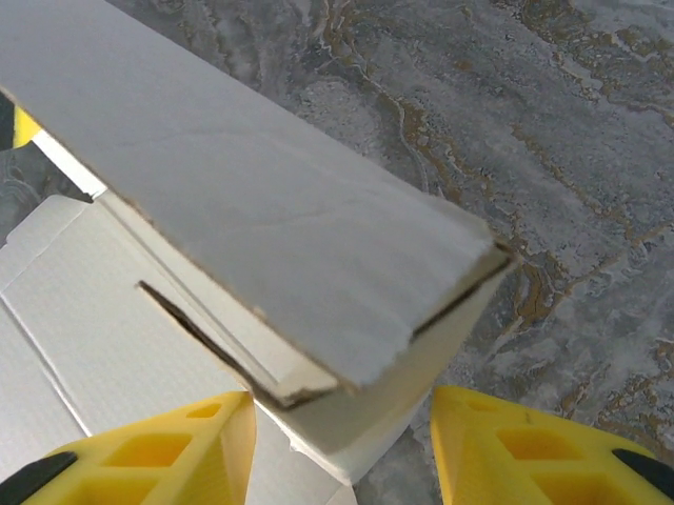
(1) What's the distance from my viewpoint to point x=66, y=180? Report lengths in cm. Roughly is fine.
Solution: 24 cm
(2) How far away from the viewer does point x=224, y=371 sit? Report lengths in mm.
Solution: 176 mm
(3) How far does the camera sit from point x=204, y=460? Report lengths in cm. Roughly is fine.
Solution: 6 cm
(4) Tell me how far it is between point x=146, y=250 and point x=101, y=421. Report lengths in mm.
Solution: 81 mm
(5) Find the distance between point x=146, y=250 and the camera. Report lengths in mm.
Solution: 207 mm
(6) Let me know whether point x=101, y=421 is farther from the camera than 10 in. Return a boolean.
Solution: false
